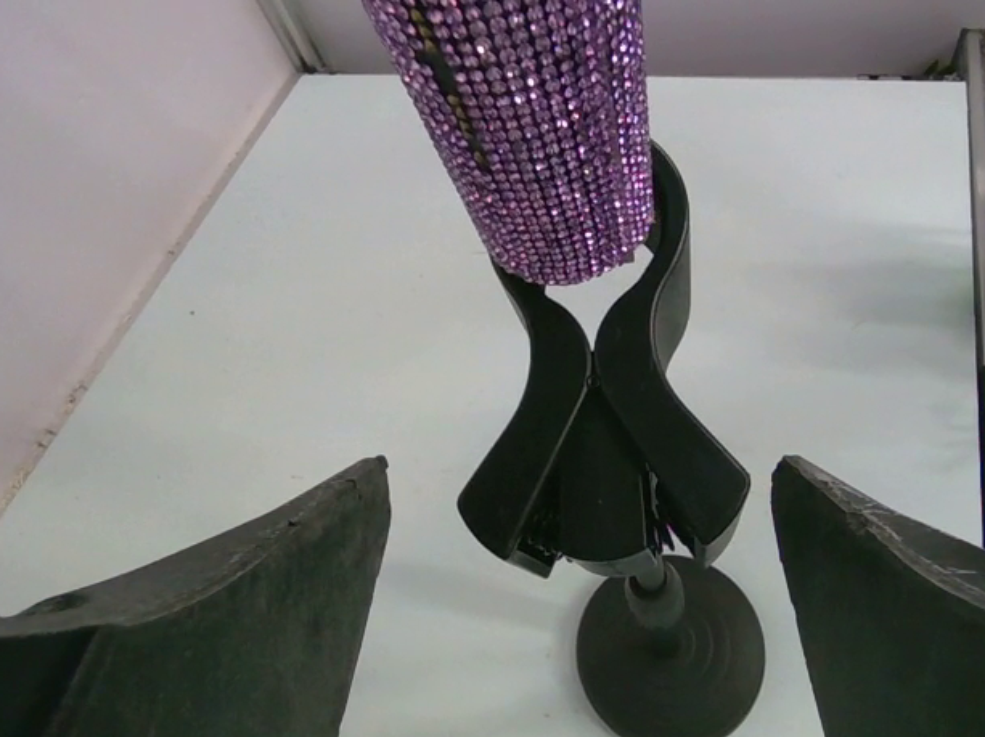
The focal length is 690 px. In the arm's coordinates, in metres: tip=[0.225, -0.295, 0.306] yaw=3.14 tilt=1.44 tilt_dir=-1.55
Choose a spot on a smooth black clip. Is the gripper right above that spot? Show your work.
Smooth black clip: at (608, 474)
Where the gripper would land: (579, 475)
Error right in the picture ≈ 0.009 m
Error up in the picture ≈ -0.009 m
Picture right, in the arm's axes = (cos(yaw), sin(yaw)) = (cos(3.14), sin(3.14)) = (-1.000, 0.002)
Picture up, in the arm's axes = (-sin(yaw), cos(yaw)) = (-0.002, -1.000)
Move = error right * picture right + error up * picture up = 0.009 * (-1.000, 0.002) + (-0.009) * (-0.002, -1.000) = (-0.009, 0.009) m
Target = tip + move = (0.225, -0.295) + (-0.009, 0.009) = (0.216, -0.286) m
Length of the move = sqrt((-0.009)^2 + 0.009^2) = 0.013 m
Lined up (within 0.02 m)? 0.013 < 0.02, so yes
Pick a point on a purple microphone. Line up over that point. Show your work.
Purple microphone: at (523, 68)
Where the gripper would land: (579, 475)
Error right in the picture ≈ 0.007 m, ignoring height (the point only appears left of the landing spot because of the viewpoint)
Error up in the picture ≈ 0.024 m
Picture right, in the arm's axes = (cos(yaw), sin(yaw)) = (cos(3.14), sin(3.14)) = (-1.000, 0.002)
Picture up, in the arm's axes = (-sin(yaw), cos(yaw)) = (-0.002, -1.000)
Move = error right * picture right + error up * picture up = 0.007 * (-1.000, 0.002) + 0.024 * (-0.002, -1.000) = (-0.007, -0.024) m
Target = tip + move = (0.225, -0.295) + (-0.007, -0.024) = (0.218, -0.319) m
Length of the move = sqrt((-0.007)^2 + (-0.024)^2) = 0.025 m
Lined up before moving (within 0.02 m)? 0.025 >= 0.02, so no
